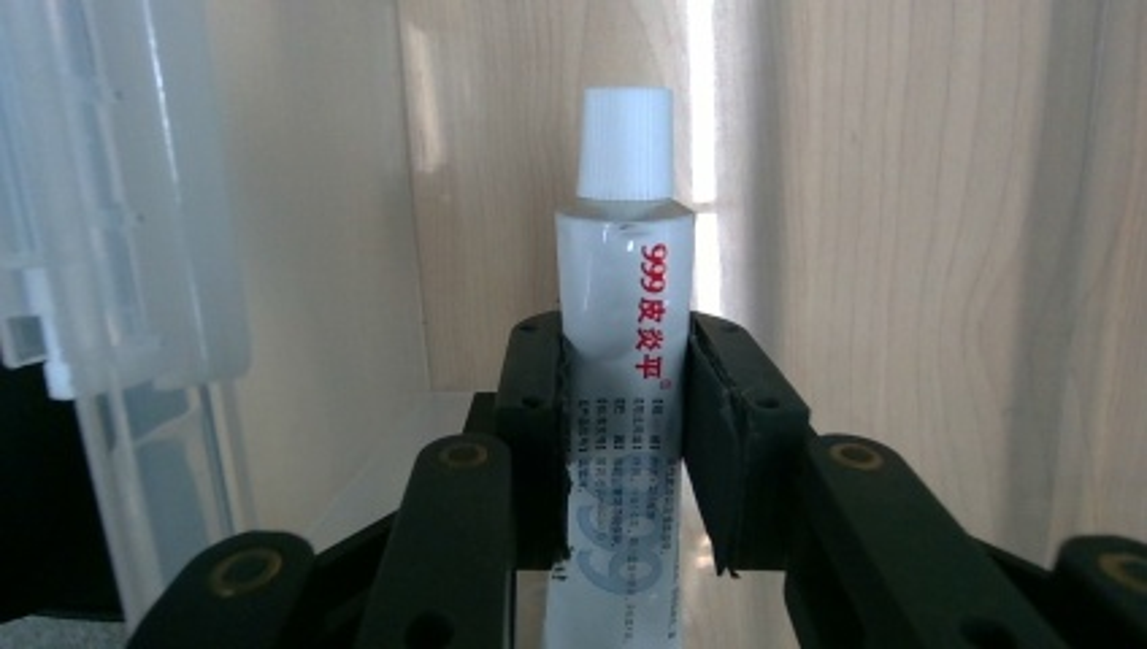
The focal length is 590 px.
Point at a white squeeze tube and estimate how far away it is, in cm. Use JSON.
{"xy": [623, 228], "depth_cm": 8.8}
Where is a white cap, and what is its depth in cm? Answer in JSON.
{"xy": [626, 114], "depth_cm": 9.0}
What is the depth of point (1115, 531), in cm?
17.2
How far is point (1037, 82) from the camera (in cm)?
14.9
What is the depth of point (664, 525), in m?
0.104
